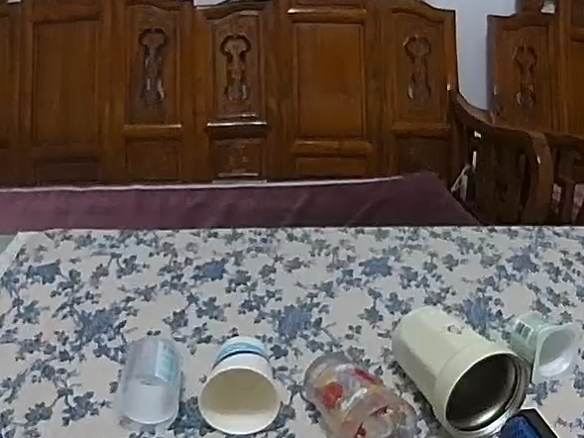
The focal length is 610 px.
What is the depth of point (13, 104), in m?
1.583
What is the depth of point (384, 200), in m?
1.425
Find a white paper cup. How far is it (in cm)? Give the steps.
Position in the image: (241, 385)
Opposite edges: (208, 371), (281, 405)
Apparent size = sqrt((281 - 208)**2 + (405 - 371)**2) = 81 px
Real size ~ 7.2 cm
Distance from the camera = focal length * real size / apparent size = 610 * 7.2 / 81 = 54.2 cm
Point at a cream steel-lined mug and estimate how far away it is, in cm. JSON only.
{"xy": [459, 374], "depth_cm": 48.6}
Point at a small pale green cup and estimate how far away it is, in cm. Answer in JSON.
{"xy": [543, 344], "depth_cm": 58.3}
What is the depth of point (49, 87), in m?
1.574
